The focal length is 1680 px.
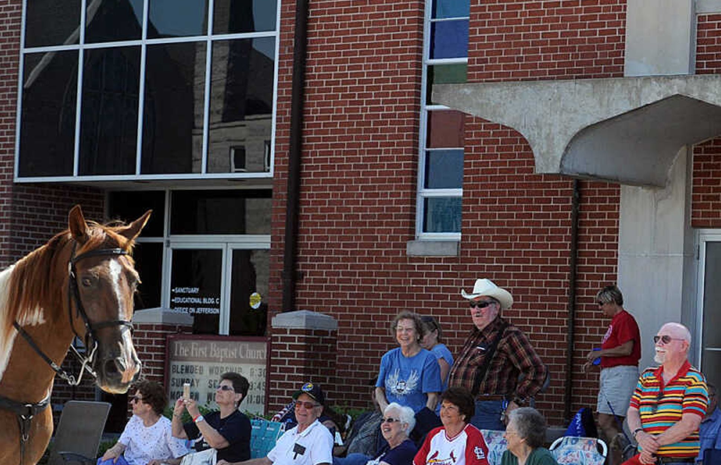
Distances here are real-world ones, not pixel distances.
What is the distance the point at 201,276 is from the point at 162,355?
2533 millimetres

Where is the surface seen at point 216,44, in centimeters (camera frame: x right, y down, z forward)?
(-181, -236, 2106)

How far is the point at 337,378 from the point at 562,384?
116 inches

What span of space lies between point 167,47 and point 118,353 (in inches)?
571

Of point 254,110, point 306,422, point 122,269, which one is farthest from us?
point 254,110

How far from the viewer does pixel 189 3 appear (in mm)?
21411

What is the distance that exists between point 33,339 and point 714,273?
11025 millimetres

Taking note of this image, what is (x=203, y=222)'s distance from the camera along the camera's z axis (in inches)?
916

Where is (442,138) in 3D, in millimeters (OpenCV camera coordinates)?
(933, -1063, 19200)

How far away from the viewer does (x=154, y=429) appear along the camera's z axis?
48.7 feet

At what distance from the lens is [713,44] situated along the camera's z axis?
56.6 ft

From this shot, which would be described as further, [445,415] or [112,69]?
[112,69]

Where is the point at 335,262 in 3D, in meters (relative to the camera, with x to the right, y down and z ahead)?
(-0.29, 0.35, 19.47)

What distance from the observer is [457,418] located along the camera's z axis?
43.2ft

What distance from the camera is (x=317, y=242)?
19.6m

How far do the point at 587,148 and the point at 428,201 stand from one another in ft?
9.54

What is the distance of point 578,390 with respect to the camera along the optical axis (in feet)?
57.4

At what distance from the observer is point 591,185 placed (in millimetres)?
17776

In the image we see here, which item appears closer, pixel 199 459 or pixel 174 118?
pixel 199 459

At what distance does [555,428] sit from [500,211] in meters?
2.49

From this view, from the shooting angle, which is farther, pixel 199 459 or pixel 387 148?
pixel 387 148

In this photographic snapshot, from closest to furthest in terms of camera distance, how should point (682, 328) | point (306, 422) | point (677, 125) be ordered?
point (682, 328) < point (306, 422) < point (677, 125)

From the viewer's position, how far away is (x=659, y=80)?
15925 mm
